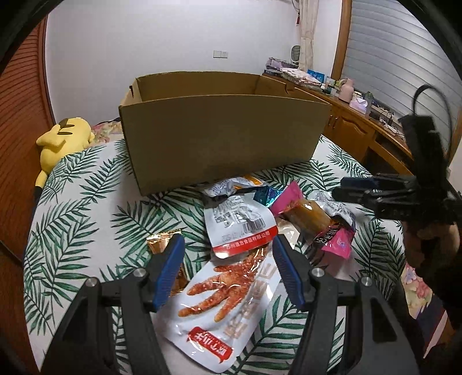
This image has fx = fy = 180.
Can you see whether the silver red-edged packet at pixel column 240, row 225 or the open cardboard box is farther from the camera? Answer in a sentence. The more distant is the open cardboard box.
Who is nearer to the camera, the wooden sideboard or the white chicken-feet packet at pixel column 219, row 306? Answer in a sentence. The white chicken-feet packet is nearer the lens.
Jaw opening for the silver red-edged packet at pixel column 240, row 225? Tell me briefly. Probably around 0.068 meters.
